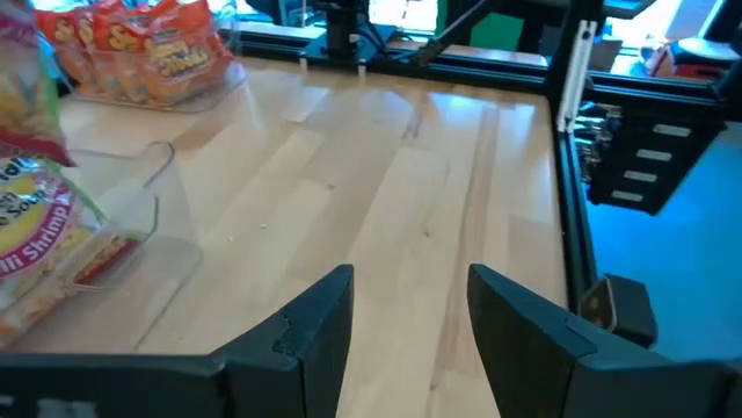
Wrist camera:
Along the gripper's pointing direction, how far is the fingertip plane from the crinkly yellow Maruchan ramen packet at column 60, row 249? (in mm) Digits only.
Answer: 152
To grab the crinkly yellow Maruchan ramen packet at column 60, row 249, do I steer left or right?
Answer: left
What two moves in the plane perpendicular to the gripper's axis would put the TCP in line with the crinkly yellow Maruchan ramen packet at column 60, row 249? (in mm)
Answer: 244 left and 64 down
